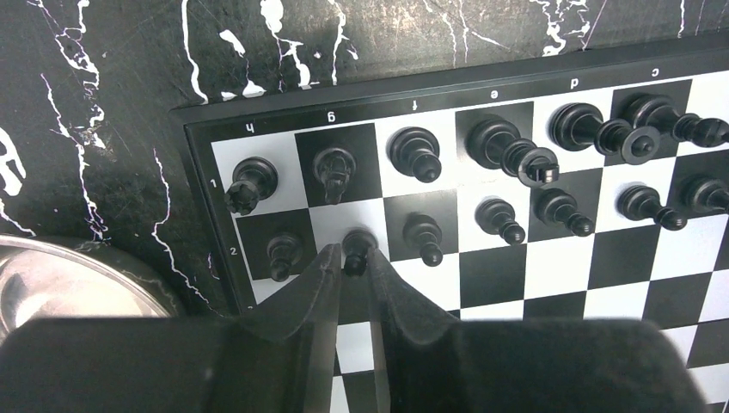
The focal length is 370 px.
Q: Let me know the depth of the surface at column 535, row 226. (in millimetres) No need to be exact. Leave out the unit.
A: 166
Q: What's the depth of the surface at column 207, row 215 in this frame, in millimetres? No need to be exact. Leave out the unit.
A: 157
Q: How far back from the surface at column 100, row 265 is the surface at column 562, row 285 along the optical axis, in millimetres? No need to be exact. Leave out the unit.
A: 43
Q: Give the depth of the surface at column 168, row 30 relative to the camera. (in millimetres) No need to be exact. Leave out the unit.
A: 144
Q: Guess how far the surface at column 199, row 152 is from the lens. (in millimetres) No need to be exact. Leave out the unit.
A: 147
